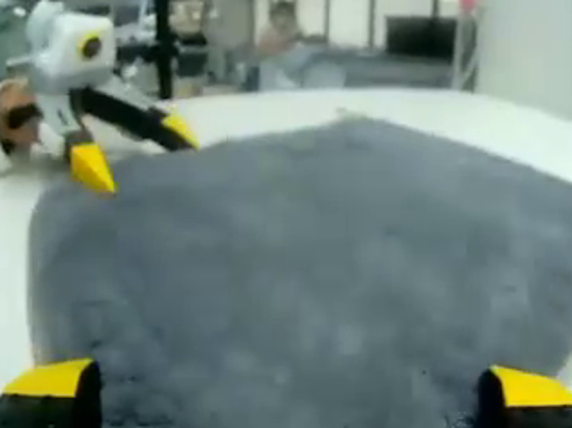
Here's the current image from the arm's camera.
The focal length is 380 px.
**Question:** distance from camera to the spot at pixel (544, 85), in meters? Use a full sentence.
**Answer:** The spot at pixel (544, 85) has a depth from the camera of 1.99 m.

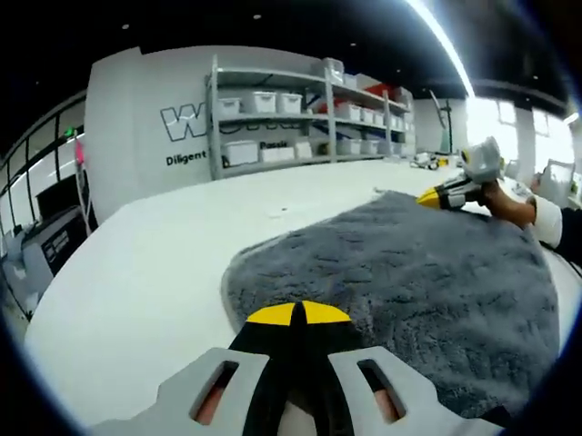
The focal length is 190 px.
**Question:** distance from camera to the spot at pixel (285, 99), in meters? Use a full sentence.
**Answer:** The spot at pixel (285, 99) has a depth from the camera of 1.90 m.

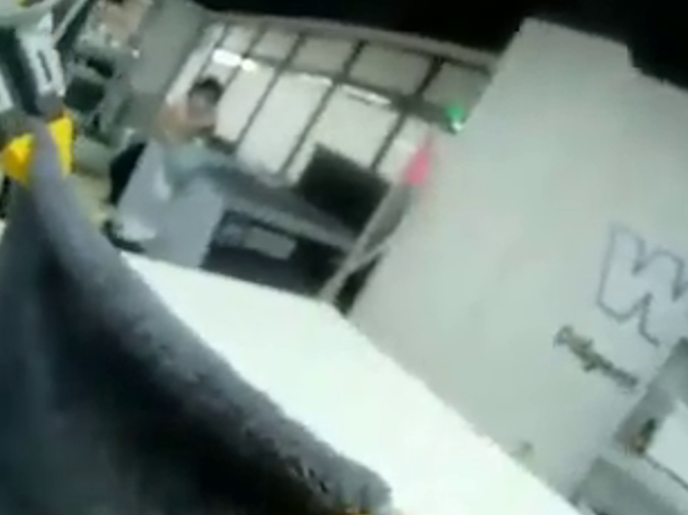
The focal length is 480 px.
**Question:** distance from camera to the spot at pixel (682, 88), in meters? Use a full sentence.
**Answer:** The spot at pixel (682, 88) has a depth from the camera of 2.17 m.

